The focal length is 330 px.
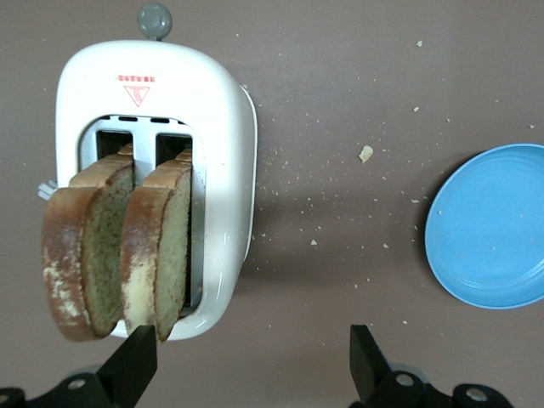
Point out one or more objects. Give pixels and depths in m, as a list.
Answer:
- blue plate (493,230): 0.398 m
- white toaster (225,127): 0.223 m

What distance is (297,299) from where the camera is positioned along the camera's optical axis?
16.56 inches

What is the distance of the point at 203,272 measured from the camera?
0.789 ft

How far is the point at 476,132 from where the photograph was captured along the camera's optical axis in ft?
1.242

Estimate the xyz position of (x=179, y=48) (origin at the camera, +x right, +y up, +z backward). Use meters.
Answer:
(-0.063, 0.106, -0.218)

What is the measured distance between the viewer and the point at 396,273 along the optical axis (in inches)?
16.28

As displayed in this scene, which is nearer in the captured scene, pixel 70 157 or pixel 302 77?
pixel 70 157

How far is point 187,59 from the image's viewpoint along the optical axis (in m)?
0.215

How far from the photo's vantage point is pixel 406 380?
4.02 inches

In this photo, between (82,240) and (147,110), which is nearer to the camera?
(82,240)

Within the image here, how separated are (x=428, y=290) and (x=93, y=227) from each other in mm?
391

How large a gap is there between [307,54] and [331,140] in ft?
0.321

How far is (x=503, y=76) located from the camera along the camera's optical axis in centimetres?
36.7

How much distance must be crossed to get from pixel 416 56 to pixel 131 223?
34.8 cm

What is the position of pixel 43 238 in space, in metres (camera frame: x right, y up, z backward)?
(-0.119, -0.016, -0.168)

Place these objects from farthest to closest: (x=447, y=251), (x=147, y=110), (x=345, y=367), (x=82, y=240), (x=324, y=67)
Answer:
(x=345, y=367), (x=447, y=251), (x=324, y=67), (x=147, y=110), (x=82, y=240)

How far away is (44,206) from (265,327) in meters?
0.312

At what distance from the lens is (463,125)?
37.7cm
